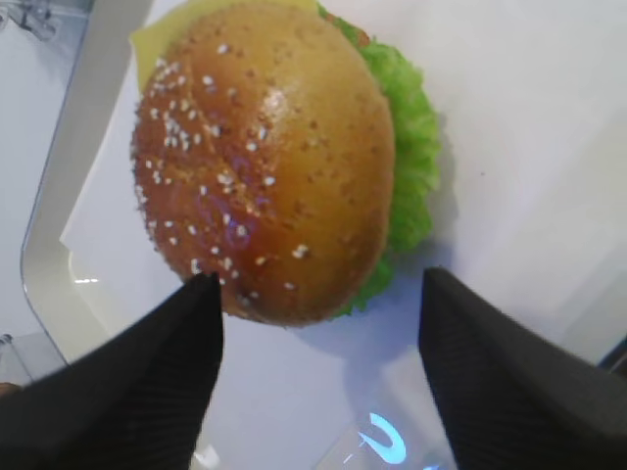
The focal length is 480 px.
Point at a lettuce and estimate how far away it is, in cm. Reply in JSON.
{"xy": [411, 147], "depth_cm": 15.1}
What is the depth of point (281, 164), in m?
0.11
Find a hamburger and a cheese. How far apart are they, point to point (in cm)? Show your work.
Hamburger: at (265, 158), depth ~ 11.3 cm
Cheese: at (152, 44), depth ~ 16.8 cm
Offset across the image ~ 6.4 cm
Depth offset = 16.8 - 11.3 = 5.5 cm
Total distance = sqrt(offset across the image**2 + depth offset**2) = sqrt(6.4**2 + 5.5**2) = 8.4 cm
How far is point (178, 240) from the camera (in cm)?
13.3
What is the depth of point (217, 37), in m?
0.12
